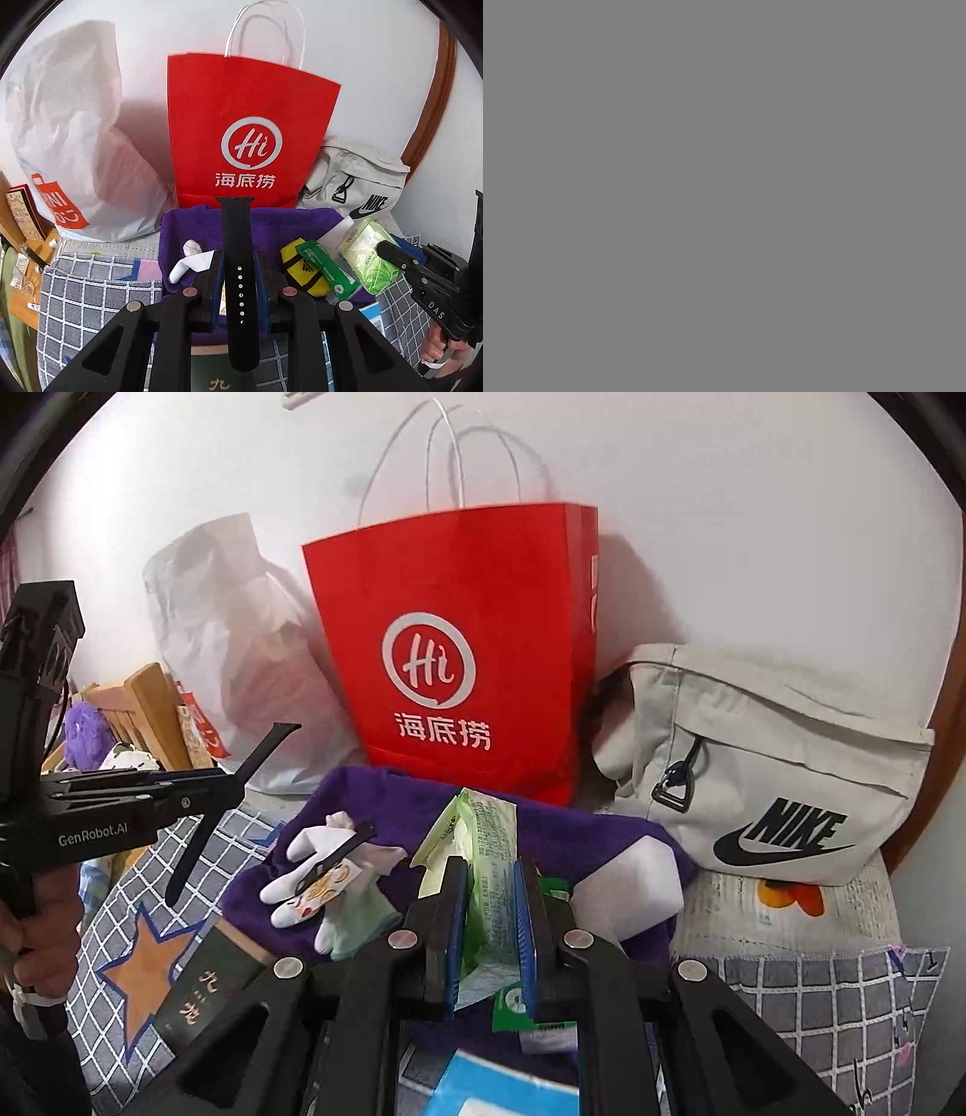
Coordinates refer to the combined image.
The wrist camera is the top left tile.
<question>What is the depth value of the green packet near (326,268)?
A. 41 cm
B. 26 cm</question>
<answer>B</answer>
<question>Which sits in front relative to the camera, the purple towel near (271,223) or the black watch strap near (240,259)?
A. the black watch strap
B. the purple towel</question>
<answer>A</answer>
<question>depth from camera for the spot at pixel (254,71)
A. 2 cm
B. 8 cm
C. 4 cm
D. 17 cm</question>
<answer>D</answer>
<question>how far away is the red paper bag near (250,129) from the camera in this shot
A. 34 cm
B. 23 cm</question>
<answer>B</answer>
